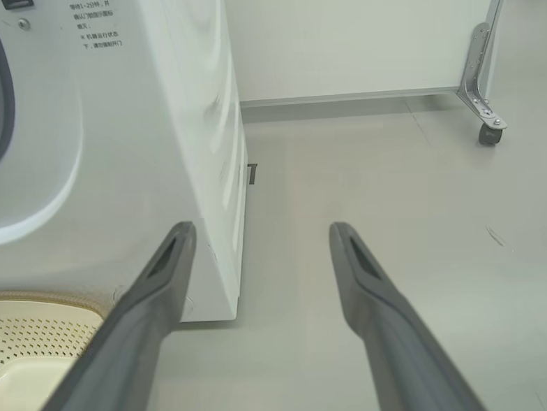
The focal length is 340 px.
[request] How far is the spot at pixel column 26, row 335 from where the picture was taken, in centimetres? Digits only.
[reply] 45.1
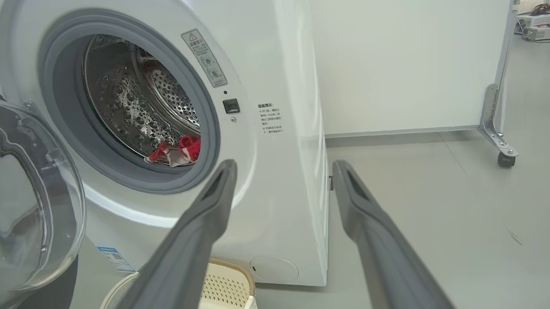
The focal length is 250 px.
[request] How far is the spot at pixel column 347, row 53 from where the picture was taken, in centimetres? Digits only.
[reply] 80.7
